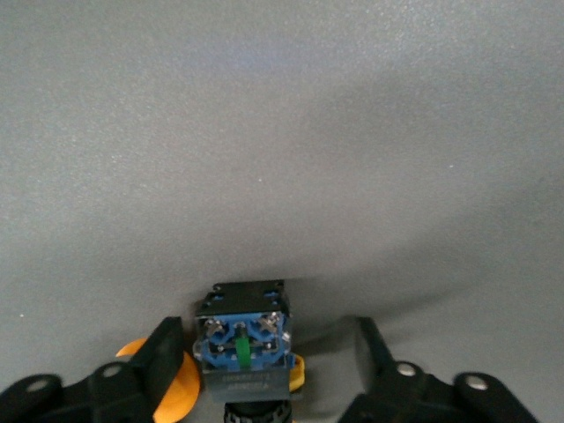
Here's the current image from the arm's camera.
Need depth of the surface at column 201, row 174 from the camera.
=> 5.5 inches.
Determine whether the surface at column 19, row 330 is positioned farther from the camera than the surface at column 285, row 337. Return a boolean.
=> True
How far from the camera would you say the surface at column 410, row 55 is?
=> 5.0 inches.
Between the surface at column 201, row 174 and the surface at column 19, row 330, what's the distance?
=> 4.6 inches.
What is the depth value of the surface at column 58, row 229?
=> 5.8 inches.
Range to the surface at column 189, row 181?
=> 5.6 inches.
